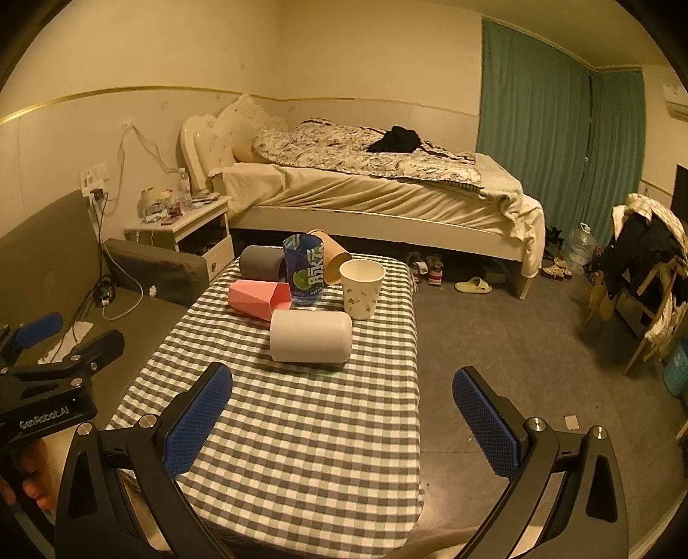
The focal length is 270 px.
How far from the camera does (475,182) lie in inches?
43.43

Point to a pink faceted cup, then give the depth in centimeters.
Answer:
(259, 299), 38.7 centimeters

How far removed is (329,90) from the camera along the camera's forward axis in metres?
2.159

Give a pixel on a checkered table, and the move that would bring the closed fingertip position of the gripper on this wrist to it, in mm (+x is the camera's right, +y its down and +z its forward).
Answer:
(310, 430), offset (-40, 125, 141)

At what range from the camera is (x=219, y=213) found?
48.99 inches

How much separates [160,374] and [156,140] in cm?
136.1

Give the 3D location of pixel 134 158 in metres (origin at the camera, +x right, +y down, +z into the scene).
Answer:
(-1.035, -0.641, 0.880)

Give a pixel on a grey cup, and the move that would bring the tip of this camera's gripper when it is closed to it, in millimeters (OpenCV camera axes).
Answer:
(261, 262), offset (-153, -84, 343)

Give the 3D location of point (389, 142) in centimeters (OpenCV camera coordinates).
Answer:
(31.7, -102.3, 163.8)

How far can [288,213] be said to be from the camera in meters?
1.357

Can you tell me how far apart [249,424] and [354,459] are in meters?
0.128

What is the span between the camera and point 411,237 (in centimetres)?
132.2

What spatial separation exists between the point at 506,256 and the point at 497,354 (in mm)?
568

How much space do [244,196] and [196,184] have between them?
33.4 cm

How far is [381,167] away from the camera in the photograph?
49.49 inches

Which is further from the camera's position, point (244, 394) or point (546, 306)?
point (546, 306)

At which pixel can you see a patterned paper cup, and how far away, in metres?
[361,289], 0.396 metres

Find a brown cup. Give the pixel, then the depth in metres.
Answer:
(333,256), 0.474 metres

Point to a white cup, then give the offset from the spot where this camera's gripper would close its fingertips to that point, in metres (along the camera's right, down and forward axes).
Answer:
[311,336], offset (-0.042, 0.023, 0.192)

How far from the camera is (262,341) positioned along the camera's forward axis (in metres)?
0.385

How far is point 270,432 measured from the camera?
0.263m

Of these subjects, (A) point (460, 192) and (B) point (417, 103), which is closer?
(A) point (460, 192)
